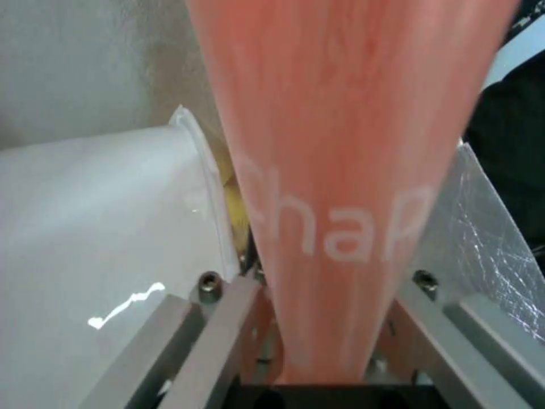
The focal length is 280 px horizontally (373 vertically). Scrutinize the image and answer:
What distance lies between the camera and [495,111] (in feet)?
1.886

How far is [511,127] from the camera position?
21.42 inches

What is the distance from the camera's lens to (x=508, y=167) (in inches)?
21.04

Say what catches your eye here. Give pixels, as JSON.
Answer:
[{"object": "wide white plastic bowl", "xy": [96, 228]}, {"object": "red cup", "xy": [346, 171]}]

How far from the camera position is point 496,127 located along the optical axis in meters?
0.563

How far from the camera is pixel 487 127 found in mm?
576
